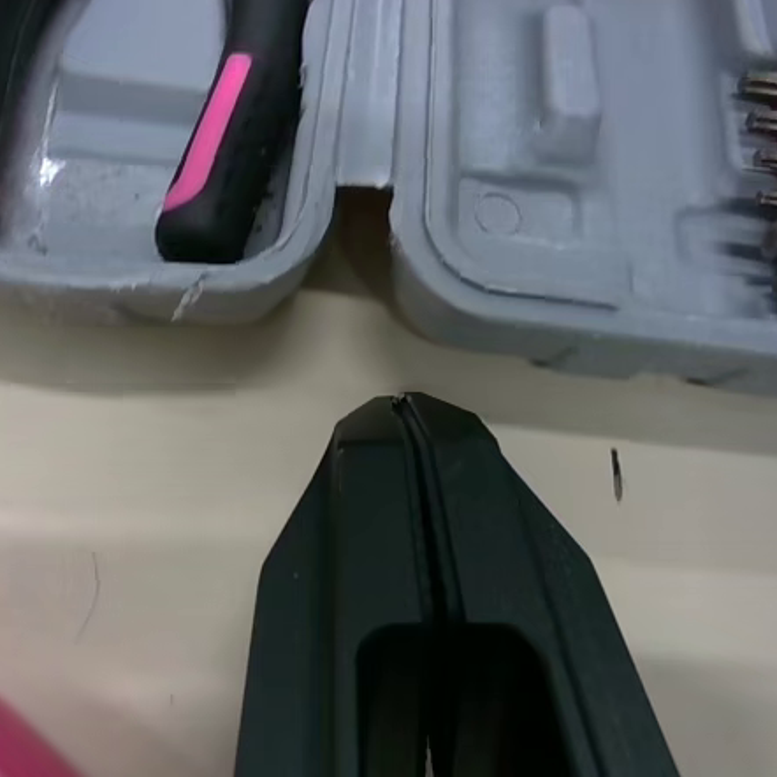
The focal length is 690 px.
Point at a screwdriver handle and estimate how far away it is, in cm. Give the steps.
Pixel: (248, 116)
Edge pixels: (211, 90), (297, 113)
Span in the image = sqrt((297 - 211)^2 + (113 - 90)^2) = 89 px
Real span ≈ 1.3 cm
Depth = focal length * real span / span in the image = 690 * 1.3 / 89 = 10.1 cm
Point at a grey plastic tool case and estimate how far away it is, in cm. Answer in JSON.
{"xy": [533, 83], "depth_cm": 11.5}
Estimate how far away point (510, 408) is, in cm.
10.2
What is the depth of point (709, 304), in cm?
10.7
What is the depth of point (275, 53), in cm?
10.3
